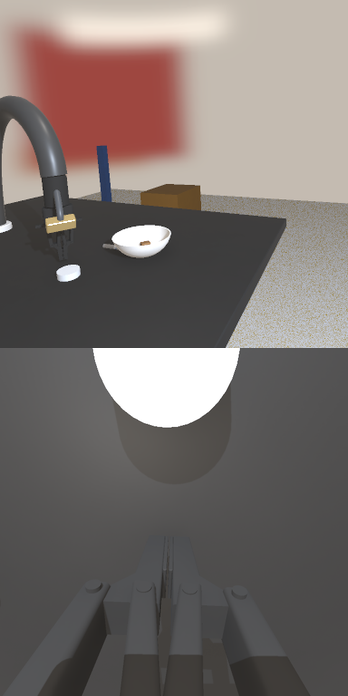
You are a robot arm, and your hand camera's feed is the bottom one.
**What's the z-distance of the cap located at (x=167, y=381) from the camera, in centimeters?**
Around 7.3 cm.

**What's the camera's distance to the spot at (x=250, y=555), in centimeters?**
It's 11.8 cm away.

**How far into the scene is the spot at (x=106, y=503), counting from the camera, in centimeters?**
Looks like 10.6 cm.

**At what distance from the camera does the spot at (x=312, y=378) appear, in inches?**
The camera is 3.3 in from the spot at (x=312, y=378).

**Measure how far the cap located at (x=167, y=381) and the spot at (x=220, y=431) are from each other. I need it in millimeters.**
approx 31 mm

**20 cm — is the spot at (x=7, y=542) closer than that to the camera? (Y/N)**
Y

